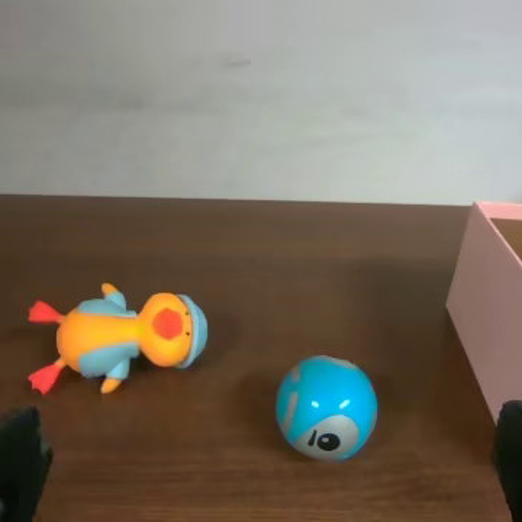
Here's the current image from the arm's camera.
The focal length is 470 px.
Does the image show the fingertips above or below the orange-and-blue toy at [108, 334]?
below
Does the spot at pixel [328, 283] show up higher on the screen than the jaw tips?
yes
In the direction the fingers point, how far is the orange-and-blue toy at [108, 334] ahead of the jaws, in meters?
0.188 m
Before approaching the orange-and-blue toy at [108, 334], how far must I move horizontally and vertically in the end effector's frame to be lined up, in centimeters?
11.1 cm left; 10.8 cm down
